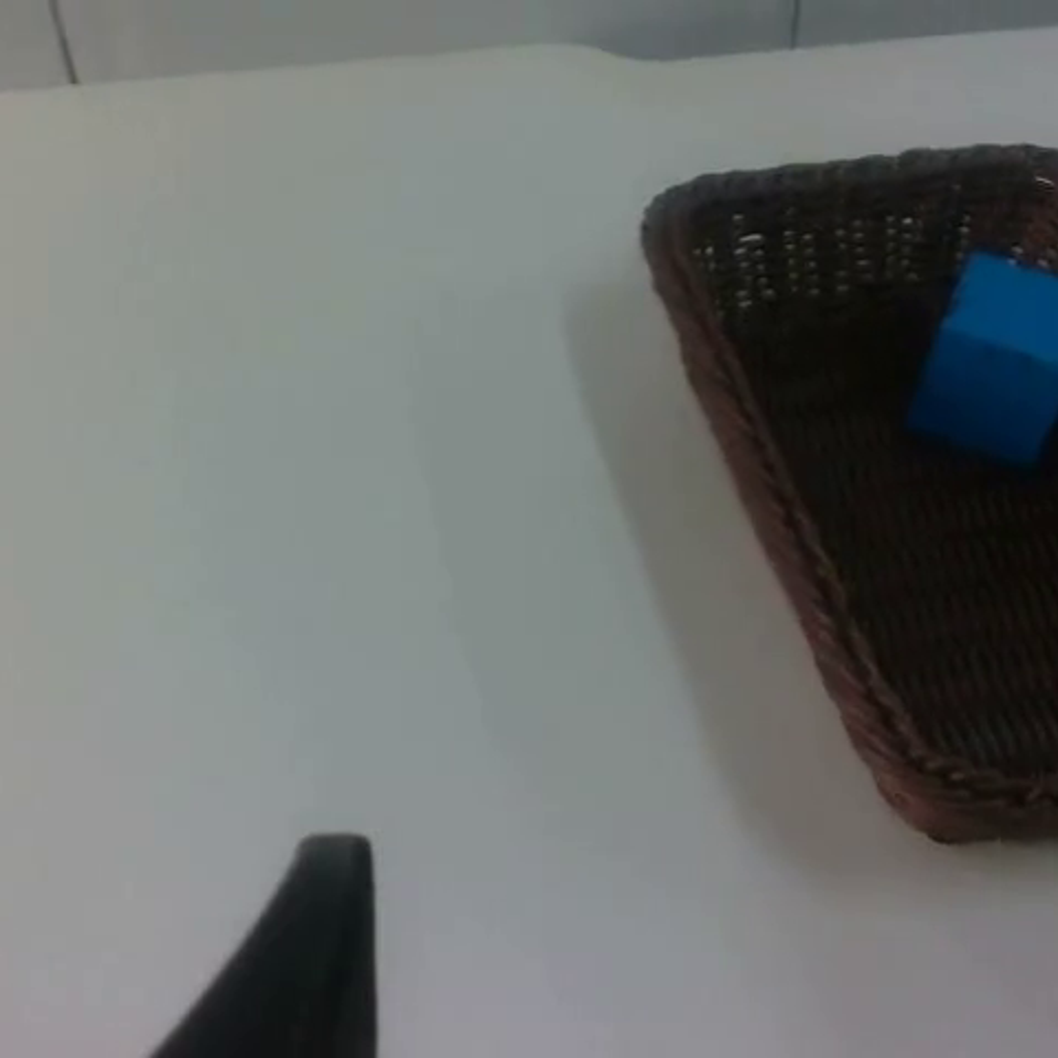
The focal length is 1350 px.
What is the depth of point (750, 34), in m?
0.745
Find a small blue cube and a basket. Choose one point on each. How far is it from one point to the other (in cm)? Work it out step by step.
Small blue cube: at (1015, 331), depth ≈ 48.2 cm
Basket: at (942, 571), depth ≈ 48.4 cm
Gap in the image plane ≈ 8.9 cm
Depth gap = 48.4 - 48.2 = 0.2 cm
Total distance = √(gap in the image plane² + depth gap²) = √(8.9² + 0.2²) = 8.9 cm
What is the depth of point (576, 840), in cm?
42.8
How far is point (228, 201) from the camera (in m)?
0.645
